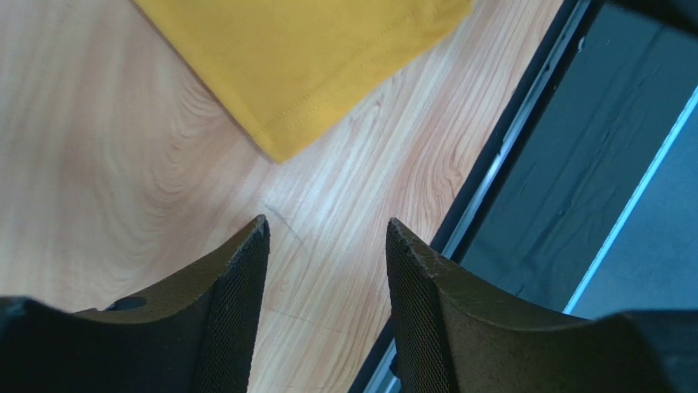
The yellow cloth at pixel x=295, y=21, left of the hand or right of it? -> left
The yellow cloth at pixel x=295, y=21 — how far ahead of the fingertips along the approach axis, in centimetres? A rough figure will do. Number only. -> 10
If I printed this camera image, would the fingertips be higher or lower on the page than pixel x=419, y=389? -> higher
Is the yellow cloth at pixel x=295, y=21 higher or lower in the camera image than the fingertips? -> higher
